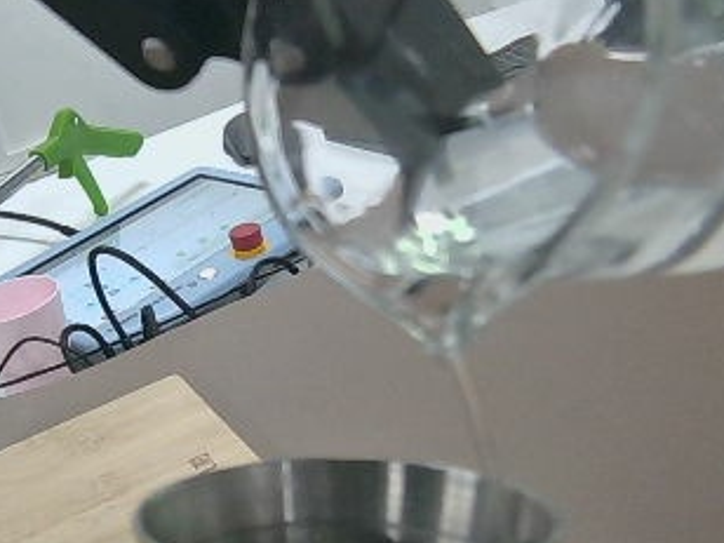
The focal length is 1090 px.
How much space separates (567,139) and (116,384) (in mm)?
522

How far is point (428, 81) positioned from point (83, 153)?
104.5 centimetres

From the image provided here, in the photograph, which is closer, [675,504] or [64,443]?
[675,504]

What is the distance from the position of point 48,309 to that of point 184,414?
283 mm

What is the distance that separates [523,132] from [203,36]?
0.151 ft

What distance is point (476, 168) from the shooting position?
14.3 centimetres

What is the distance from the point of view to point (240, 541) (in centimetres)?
13.6

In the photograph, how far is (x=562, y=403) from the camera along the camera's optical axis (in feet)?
1.804

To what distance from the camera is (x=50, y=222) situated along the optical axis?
1.125m

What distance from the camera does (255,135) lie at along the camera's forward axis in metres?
0.151

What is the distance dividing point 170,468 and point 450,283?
397mm

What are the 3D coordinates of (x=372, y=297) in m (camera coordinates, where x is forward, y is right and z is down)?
(0.155, 0.001, 0.004)

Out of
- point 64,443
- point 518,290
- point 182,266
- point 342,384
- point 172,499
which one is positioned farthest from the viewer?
point 182,266

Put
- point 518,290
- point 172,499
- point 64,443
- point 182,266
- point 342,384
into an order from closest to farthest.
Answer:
point 172,499 < point 518,290 < point 64,443 < point 342,384 < point 182,266

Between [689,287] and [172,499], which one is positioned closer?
[172,499]

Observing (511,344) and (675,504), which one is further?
(511,344)

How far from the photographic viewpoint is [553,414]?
1.774ft

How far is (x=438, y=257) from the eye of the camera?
14.7cm

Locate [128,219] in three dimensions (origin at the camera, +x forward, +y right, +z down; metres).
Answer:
(1.079, -0.233, -0.052)

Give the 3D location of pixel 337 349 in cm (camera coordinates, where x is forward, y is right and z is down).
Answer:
(63.0, -1.4, 4.5)

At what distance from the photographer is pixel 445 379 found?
22.95 inches

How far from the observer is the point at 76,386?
24.81 inches

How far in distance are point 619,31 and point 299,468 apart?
6.6 cm
